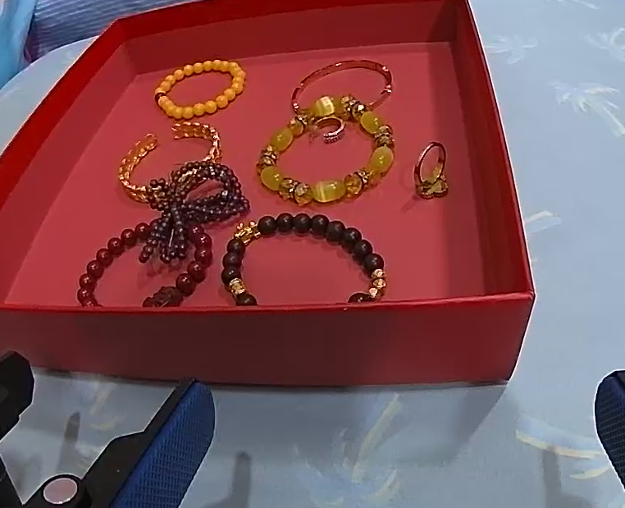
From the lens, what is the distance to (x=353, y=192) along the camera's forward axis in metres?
0.224

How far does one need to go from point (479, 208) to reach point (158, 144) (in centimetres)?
18.6

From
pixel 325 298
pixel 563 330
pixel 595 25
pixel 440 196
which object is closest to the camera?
pixel 563 330

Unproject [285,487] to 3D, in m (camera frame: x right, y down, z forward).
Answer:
(-0.011, 0.075, 0.152)

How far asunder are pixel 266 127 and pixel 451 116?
0.100 meters

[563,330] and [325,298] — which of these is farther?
[325,298]

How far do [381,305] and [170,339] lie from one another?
69 millimetres

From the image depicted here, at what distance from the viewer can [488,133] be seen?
0.617ft

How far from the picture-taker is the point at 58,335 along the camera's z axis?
0.165 meters

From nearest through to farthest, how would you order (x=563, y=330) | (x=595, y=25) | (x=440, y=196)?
1. (x=563, y=330)
2. (x=440, y=196)
3. (x=595, y=25)

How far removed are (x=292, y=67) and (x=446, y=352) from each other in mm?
232

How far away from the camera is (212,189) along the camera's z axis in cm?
25.0

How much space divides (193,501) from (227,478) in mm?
15

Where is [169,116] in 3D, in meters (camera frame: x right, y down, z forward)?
(-0.092, -0.084, 0.302)

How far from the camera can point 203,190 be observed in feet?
0.824

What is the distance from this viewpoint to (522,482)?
13.6 centimetres

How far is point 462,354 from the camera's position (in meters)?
0.142

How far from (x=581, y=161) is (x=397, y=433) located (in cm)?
15.6

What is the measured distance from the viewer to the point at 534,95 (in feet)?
0.834

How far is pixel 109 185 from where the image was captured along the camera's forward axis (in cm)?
27.1

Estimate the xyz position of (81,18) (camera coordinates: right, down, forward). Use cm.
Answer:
(-27.1, -25.7, 48.7)

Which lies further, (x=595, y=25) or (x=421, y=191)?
(x=595, y=25)

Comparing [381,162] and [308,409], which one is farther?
[381,162]
